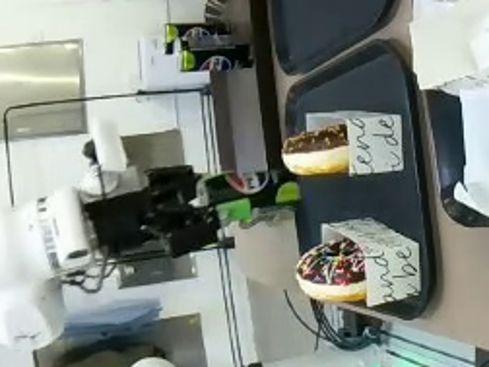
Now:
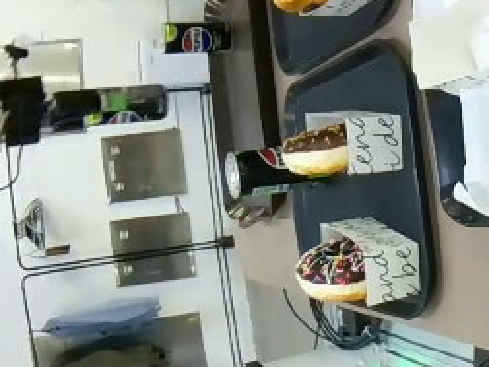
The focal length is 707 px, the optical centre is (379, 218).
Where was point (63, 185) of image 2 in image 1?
[64, 186]
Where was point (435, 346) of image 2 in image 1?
[435, 347]
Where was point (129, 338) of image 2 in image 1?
[129, 339]
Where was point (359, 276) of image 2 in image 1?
[360, 277]
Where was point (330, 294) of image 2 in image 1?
[331, 294]
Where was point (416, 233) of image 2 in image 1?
[416, 234]
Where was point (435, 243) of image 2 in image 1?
[435, 244]
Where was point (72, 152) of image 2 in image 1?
[73, 153]
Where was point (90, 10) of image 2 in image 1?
[90, 11]
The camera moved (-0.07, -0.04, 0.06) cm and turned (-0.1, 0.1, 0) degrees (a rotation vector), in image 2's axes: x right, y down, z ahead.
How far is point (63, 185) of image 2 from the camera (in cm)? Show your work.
Match in image 1: (64, 186)
Lens distortion: too large to triangulate
Estimated depth ≈ 272.8 cm
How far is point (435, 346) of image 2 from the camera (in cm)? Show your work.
Match in image 1: (435, 347)
Lens distortion: small
Without the rotation = (435, 347) rotated by (0.1, -0.1, 0) degrees = (434, 346)
Parallax in x = 434 - 435 = -1 px, too small to triangulate
Estimated depth ≈ 85.5 cm
